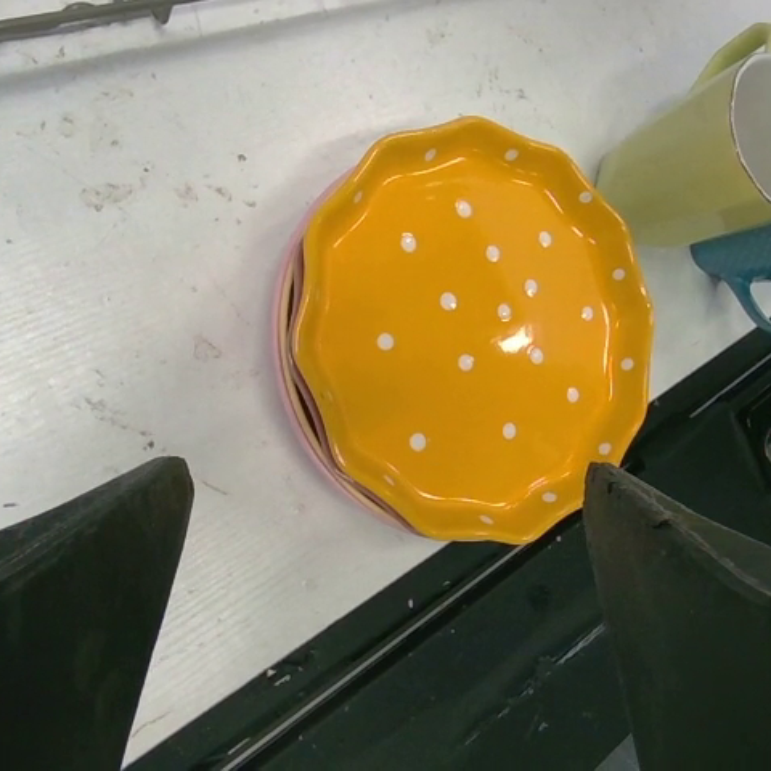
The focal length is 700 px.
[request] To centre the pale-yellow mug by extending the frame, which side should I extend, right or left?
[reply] Right.
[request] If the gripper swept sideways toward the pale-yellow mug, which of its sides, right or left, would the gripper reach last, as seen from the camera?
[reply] Right.
